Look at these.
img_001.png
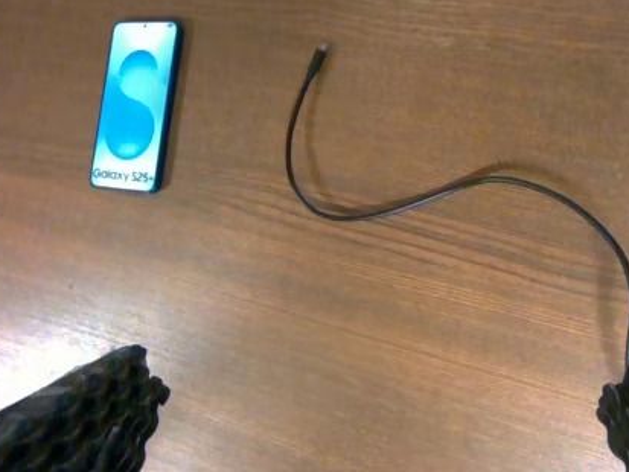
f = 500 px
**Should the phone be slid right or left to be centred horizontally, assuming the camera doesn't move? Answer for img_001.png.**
right

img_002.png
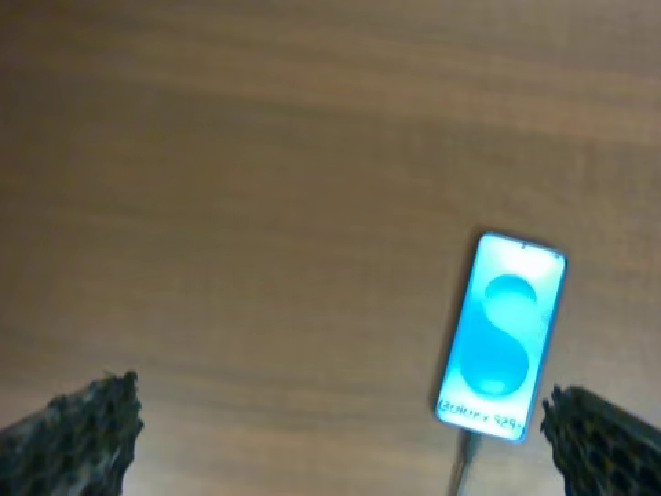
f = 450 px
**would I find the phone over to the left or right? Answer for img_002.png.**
right

